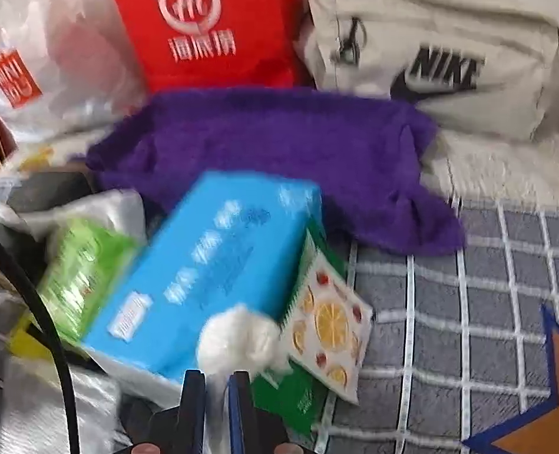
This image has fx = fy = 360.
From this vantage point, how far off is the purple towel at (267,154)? 0.369m
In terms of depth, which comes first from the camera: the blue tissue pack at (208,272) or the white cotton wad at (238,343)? the white cotton wad
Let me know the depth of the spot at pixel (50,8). 0.358m
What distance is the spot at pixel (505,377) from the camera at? 0.180m
